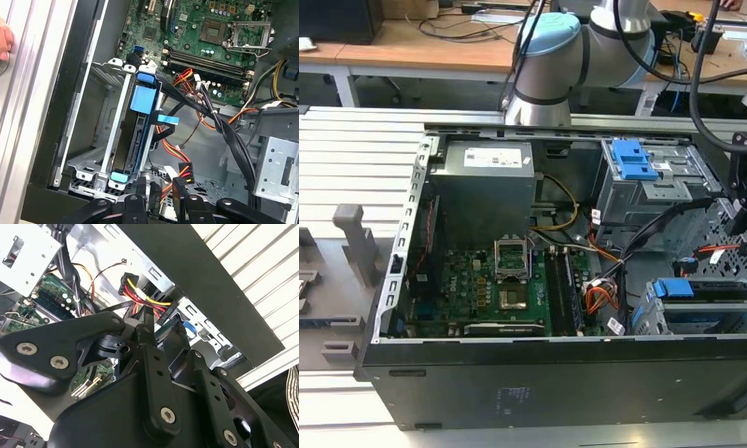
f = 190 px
Which is farther from the spot the photo was taken from, pixel 101,307 or pixel 126,333?
Pixel 101,307.

Which is farther from the spot the photo was taken from, pixel 117,295 or pixel 32,374?
Pixel 117,295.

Which is farther from the spot the photo was taken from, pixel 289,328 or pixel 32,409?
Pixel 289,328.

For this image, determine the depth of pixel 242,361.
20.0 centimeters.

What is the Euclidean distance between pixel 289,328 and pixel 32,409?
46.6 centimeters.

What's the straight distance from pixel 117,295 over to pixel 126,333?
24.0 centimeters.

Compute the norm of the vector from pixel 101,307 to pixel 32,374.
30.2 centimeters.

